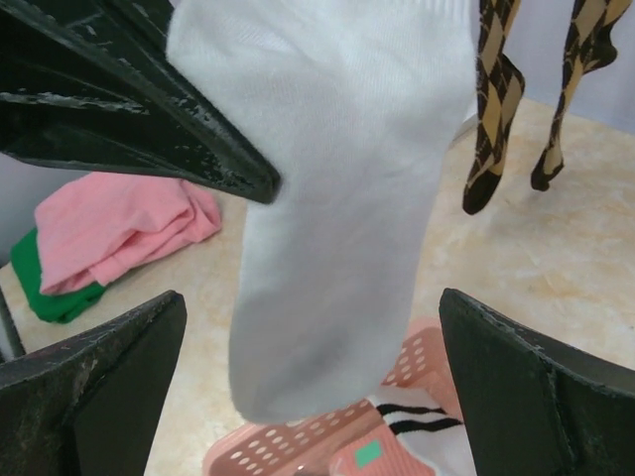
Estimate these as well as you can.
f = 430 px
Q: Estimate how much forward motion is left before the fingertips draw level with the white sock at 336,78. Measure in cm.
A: Roughly 2.5 cm ahead of the tips.
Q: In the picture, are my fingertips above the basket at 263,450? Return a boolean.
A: True.
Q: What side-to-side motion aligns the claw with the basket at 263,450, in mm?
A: 42 mm to the left, more or less.
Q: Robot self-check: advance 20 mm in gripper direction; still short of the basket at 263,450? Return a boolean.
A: false
